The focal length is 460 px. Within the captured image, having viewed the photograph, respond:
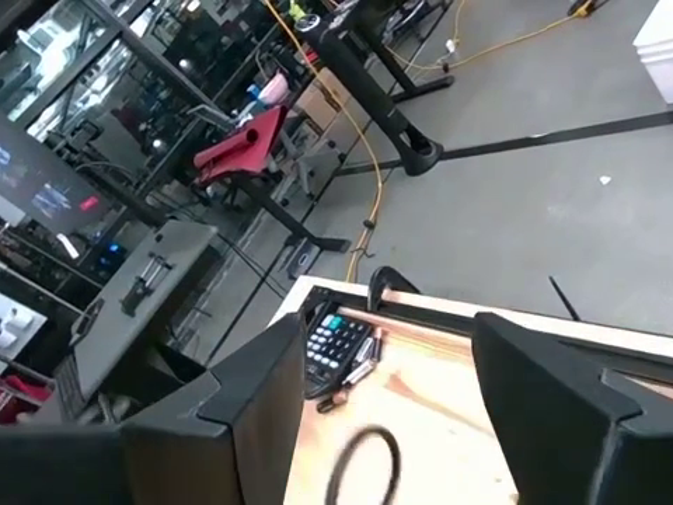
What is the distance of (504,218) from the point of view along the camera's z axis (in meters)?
1.88

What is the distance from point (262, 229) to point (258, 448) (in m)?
3.67

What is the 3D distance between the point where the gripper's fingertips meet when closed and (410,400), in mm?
475

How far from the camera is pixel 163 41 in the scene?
335.6 centimetres

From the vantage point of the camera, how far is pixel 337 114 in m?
3.98

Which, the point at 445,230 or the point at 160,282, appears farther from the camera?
the point at 445,230

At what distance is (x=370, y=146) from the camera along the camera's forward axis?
3.25m

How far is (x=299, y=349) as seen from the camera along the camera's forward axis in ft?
0.30

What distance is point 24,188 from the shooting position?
1116 mm

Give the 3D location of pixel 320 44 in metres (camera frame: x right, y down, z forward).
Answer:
(-0.077, -1.024, 2.242)

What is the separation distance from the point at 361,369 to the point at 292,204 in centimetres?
303.4

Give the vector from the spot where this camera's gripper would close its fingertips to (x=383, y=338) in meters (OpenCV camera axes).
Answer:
(0.053, 0.105, 0.542)

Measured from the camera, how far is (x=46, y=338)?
2.60 m

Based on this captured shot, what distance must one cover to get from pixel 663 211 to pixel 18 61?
3.70 metres

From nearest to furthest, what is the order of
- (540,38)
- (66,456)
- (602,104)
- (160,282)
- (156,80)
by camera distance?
(66,456), (160,282), (602,104), (540,38), (156,80)

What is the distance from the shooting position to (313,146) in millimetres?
3609

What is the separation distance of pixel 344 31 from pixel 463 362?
7.360 feet

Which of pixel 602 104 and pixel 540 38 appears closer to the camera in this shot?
pixel 602 104

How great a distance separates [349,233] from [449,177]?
67.6 cm

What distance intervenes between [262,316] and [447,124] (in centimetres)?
161.0

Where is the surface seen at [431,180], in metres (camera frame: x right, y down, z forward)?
(0.514, -0.390, 2.450)

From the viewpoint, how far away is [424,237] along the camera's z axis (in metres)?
2.18

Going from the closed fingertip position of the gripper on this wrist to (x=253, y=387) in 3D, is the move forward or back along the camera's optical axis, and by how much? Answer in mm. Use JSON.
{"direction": "back", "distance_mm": 40}

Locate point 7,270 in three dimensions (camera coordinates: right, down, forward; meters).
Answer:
(-1.965, 0.105, 2.787)

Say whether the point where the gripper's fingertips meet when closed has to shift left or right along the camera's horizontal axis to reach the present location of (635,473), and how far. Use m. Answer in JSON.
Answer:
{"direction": "right", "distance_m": 0.021}

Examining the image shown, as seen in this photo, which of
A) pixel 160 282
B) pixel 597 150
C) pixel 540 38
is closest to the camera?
pixel 160 282
